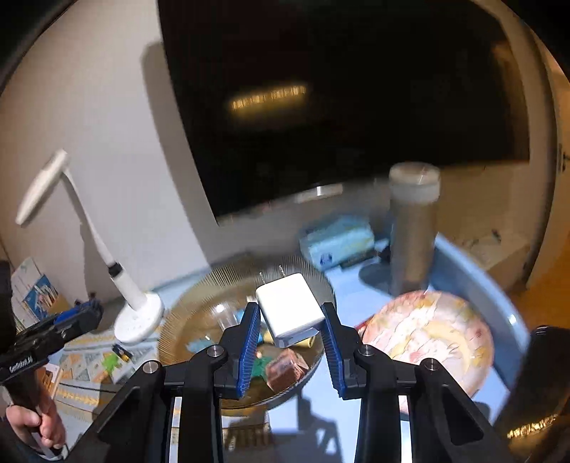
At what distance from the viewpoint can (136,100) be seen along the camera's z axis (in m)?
0.275

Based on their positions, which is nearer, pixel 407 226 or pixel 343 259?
pixel 407 226

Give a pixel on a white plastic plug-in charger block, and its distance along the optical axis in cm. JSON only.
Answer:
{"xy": [289, 308], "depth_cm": 11.0}

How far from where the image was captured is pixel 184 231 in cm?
44.2

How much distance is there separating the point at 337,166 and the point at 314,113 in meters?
0.090

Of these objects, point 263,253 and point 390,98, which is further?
point 263,253

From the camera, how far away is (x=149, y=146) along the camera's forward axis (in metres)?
0.334

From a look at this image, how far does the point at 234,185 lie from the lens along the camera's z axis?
0.309m

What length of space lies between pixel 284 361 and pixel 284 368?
1.6 centimetres

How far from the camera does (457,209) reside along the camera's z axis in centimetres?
47.2

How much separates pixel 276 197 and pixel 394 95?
26.3 cm

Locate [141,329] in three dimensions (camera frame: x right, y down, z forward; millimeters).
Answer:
(-311, 166, 375)

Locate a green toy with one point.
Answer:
(110, 362)

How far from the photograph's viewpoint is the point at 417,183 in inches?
8.30

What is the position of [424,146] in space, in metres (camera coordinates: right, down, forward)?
(0.247, -0.190, 0.305)

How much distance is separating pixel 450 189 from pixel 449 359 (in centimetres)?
44.2

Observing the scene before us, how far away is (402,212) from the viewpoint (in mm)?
247

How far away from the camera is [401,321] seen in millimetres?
279

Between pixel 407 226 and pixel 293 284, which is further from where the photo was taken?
pixel 407 226
